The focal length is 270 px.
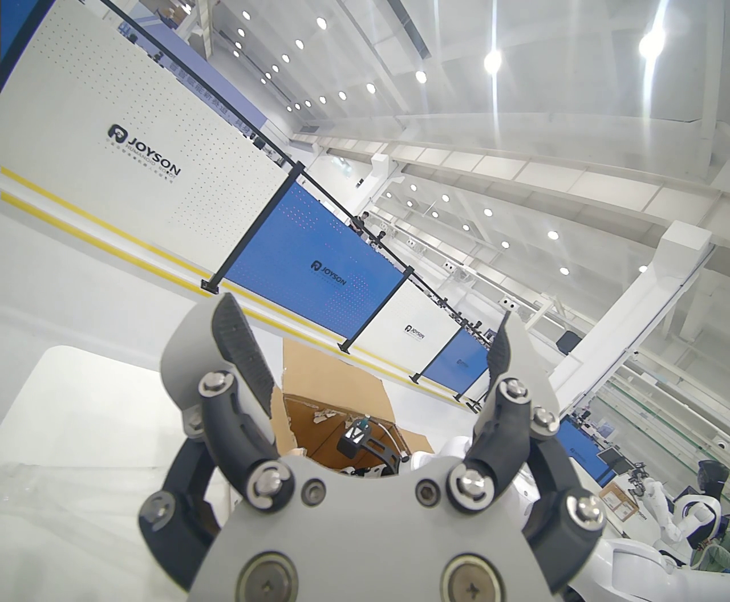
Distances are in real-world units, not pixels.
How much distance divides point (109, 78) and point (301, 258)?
1544mm

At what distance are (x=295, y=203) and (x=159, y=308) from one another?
1169 mm

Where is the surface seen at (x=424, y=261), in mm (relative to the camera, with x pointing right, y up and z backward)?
(2061, 1566, -10659)

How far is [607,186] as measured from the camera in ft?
20.720

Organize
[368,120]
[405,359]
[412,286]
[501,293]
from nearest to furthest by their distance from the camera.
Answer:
1. [412,286]
2. [405,359]
3. [501,293]
4. [368,120]

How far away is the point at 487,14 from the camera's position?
6.035m

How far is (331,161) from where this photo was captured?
12.095 meters

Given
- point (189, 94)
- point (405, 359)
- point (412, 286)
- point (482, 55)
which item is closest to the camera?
point (189, 94)

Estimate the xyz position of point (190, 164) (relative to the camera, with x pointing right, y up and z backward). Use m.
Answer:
(-1.161, 0.877, -1.682)

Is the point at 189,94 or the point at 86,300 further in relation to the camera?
the point at 189,94

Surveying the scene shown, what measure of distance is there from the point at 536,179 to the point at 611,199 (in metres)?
2.057

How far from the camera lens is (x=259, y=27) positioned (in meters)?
10.203

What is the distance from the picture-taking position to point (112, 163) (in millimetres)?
1502

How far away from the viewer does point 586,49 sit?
5.269m

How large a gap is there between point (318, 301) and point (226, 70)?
14.178 m

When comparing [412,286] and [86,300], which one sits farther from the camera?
[412,286]

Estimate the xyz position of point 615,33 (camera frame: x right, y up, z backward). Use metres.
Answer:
(4.879, 5.403, -4.658)

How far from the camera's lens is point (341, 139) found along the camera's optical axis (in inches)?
490.60

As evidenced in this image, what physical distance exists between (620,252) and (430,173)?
7.100 metres

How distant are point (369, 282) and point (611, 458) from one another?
15.359ft

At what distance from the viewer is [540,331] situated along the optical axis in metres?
8.269

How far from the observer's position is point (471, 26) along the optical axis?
650.4cm

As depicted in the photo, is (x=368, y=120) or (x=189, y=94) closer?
(x=189, y=94)
